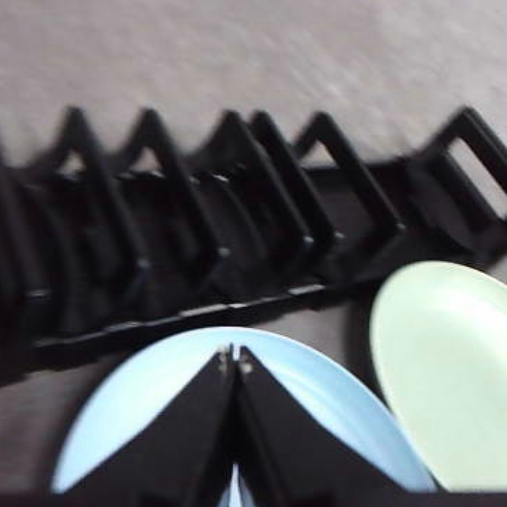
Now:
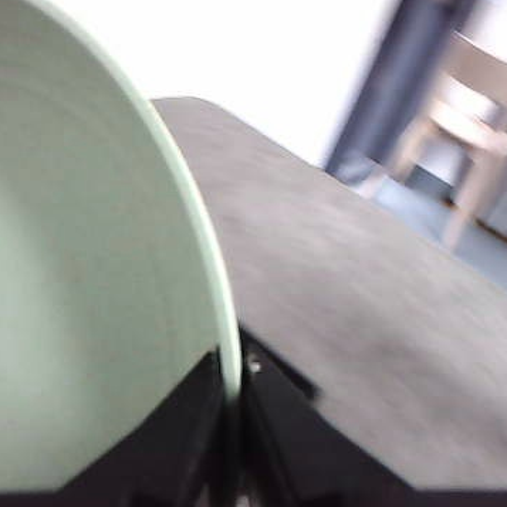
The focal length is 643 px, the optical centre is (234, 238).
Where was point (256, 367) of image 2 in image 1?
on the gripper
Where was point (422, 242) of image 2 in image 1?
out of view
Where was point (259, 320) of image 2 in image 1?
hidden
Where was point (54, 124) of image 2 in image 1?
out of view
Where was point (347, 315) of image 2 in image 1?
out of view
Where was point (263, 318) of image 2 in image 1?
hidden
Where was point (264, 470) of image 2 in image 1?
on the gripper
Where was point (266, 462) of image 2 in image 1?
on the gripper
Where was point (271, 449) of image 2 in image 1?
on the gripper
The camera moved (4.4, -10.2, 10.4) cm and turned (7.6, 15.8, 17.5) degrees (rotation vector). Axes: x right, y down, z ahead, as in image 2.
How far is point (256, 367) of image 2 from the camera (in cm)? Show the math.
Match in image 1: it moves with the camera, so can't triangulate
Depth by eye ≈ 11.9 cm
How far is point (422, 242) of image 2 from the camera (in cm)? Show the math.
Match in image 1: out of view, so can't triangulate
Depth by eye ≈ 90.0 cm
